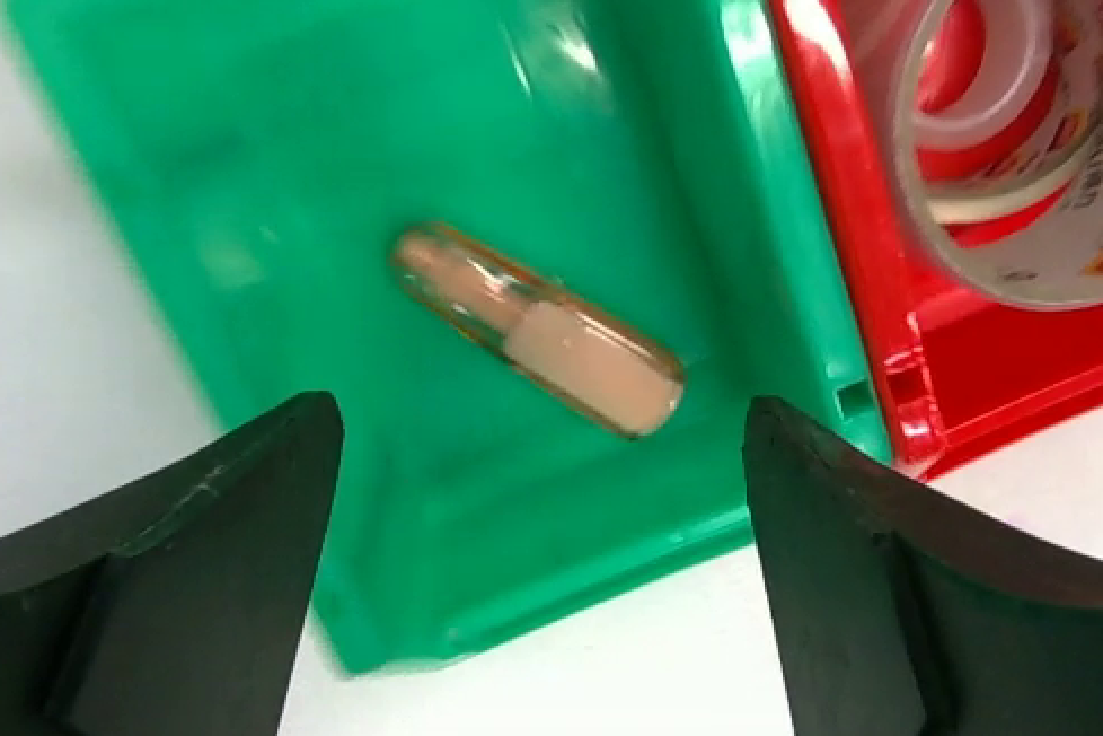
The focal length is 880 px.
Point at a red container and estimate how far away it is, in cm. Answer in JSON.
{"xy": [975, 371], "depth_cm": 22.6}
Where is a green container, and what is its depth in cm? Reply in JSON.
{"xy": [492, 30], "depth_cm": 21.8}
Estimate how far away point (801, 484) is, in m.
0.114
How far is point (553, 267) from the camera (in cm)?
23.5
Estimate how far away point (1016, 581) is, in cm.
7.0
